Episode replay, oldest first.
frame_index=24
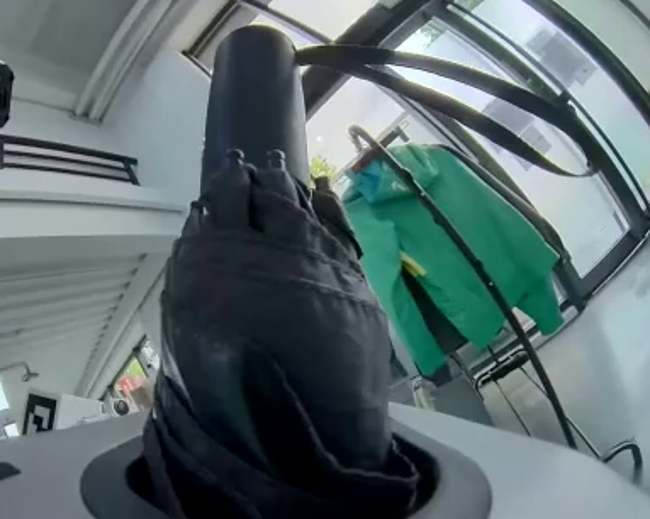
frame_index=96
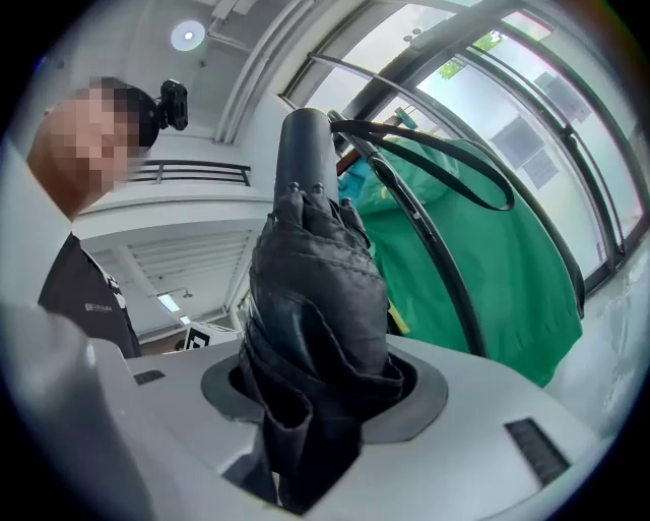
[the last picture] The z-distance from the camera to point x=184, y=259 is 187 centimetres.
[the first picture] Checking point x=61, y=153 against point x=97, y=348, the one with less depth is point x=61, y=153.
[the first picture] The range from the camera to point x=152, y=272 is 220 centimetres.
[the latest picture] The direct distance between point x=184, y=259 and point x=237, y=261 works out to 115 centimetres.
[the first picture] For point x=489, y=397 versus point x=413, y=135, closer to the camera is point x=489, y=397.
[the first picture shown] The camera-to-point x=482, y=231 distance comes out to 73 centimetres.
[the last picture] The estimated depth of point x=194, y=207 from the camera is 127 centimetres.
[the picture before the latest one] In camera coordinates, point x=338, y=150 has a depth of 206 centimetres.
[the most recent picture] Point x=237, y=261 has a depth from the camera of 297 centimetres.
